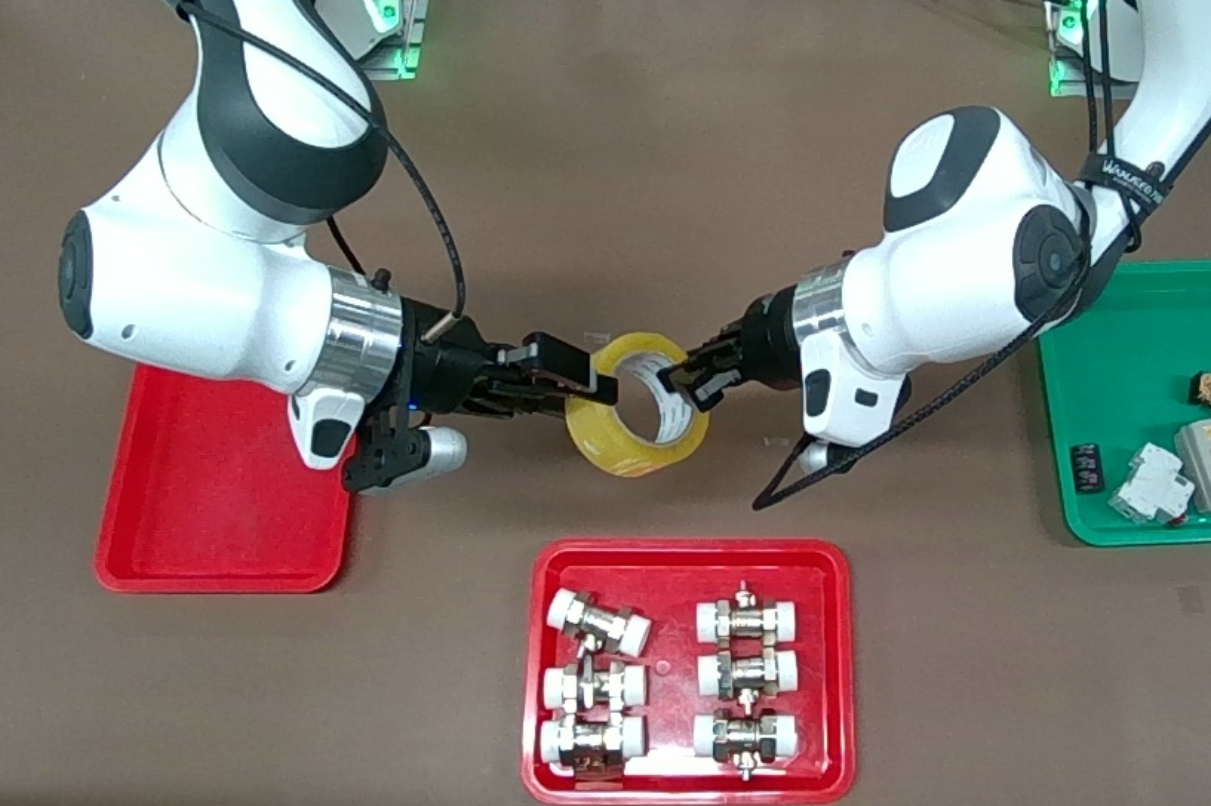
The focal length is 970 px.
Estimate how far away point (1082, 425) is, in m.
1.106
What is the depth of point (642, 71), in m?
1.258
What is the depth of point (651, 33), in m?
1.278
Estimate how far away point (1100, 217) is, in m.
0.664
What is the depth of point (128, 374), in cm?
110.6
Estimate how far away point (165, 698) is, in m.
1.011
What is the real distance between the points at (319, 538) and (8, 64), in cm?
80.9
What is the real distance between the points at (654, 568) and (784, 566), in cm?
14.2
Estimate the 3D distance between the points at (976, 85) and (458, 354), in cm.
87.6
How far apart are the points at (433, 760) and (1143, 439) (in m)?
0.850
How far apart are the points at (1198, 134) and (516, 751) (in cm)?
82.1
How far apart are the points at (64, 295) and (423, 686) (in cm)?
59.7
